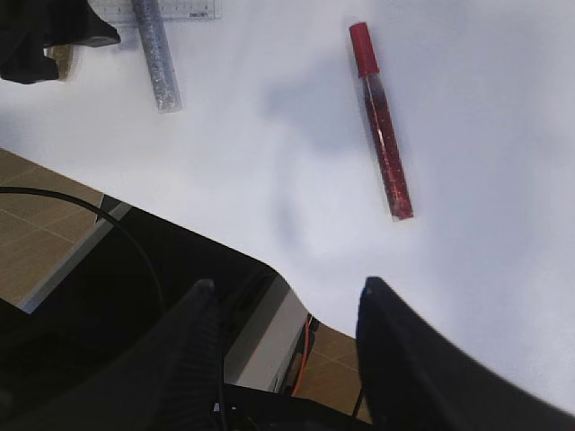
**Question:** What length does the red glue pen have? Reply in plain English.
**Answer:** It's about 0.13 m long.

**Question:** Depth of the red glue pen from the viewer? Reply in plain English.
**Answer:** 0.29 m from the camera.

